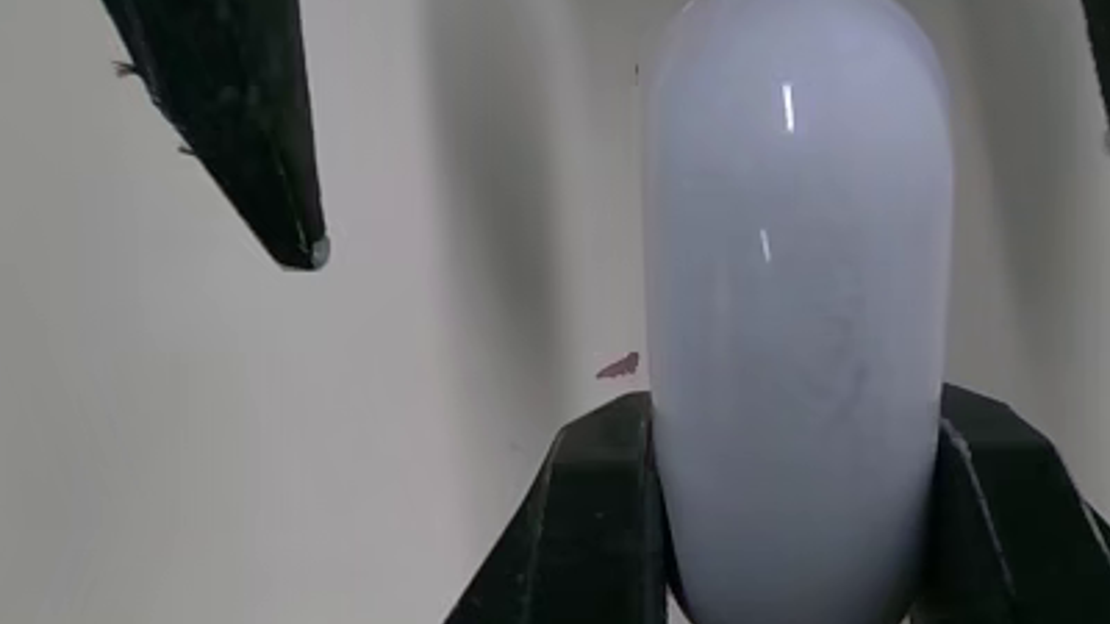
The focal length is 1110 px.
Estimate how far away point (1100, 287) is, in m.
0.168
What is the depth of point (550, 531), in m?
0.070
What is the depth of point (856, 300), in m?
0.069
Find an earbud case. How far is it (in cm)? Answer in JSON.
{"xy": [795, 284], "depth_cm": 6.8}
